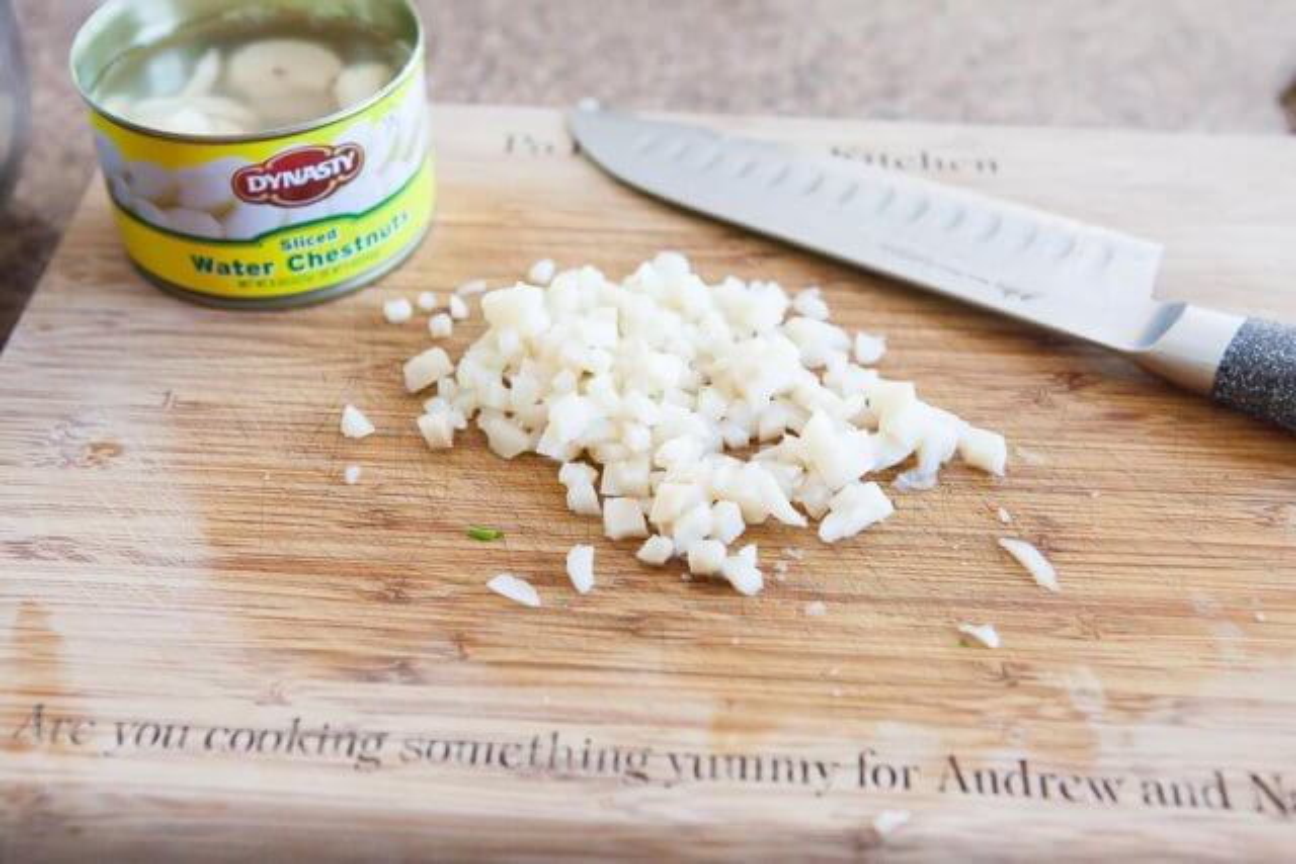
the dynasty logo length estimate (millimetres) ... 34
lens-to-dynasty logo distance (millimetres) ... 609
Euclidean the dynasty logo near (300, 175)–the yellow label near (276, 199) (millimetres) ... 10
